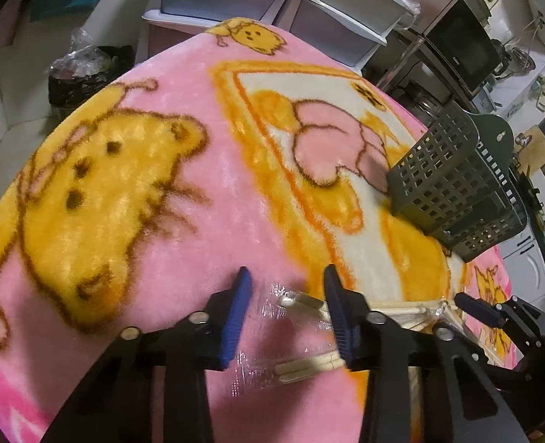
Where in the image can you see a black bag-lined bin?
(82, 76)

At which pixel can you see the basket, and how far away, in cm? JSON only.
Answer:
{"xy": [454, 182], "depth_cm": 16.5}

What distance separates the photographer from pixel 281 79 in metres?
0.267

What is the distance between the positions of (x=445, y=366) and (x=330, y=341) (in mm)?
82

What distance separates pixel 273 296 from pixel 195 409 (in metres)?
0.086

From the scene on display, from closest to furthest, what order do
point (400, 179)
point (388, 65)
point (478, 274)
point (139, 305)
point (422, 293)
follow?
point (139, 305), point (422, 293), point (400, 179), point (478, 274), point (388, 65)

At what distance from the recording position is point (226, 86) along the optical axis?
0.208 metres

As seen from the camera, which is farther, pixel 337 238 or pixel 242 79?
pixel 242 79

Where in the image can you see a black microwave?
[463, 49]

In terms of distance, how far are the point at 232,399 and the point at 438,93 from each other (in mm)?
1934

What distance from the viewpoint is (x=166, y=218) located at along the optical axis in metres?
0.121

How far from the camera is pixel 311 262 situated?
146 millimetres

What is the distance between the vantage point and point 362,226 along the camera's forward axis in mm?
183

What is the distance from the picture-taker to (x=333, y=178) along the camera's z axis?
197mm

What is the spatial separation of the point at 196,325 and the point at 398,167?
0.254m

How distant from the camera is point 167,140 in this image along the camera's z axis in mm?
146

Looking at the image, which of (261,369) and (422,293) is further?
(422,293)

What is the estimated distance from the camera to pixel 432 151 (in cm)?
18.3

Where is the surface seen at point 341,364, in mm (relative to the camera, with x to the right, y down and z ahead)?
(38, 82, 112)

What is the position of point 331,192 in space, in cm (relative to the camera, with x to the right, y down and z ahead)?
(4.9, -2.3, 18.7)
